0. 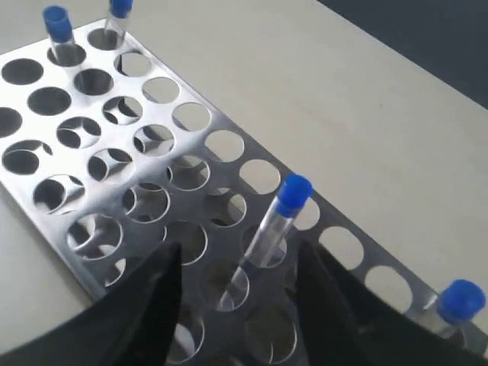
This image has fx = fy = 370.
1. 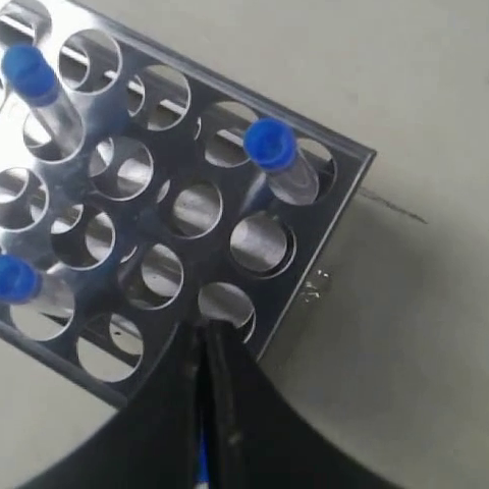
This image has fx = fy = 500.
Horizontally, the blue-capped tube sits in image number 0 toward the right.
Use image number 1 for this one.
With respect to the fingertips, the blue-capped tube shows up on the left side of the frame.
